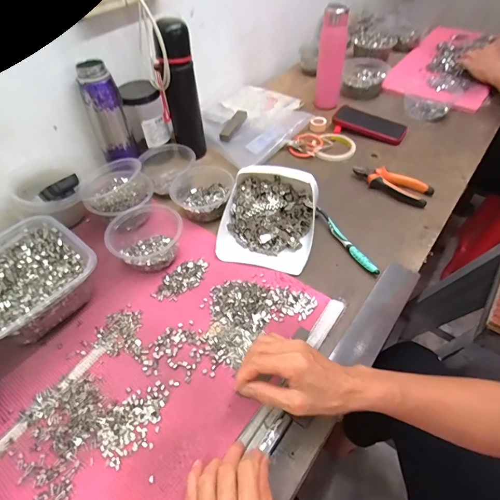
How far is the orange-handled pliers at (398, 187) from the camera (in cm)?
66.1
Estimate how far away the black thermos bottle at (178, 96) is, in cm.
66.3
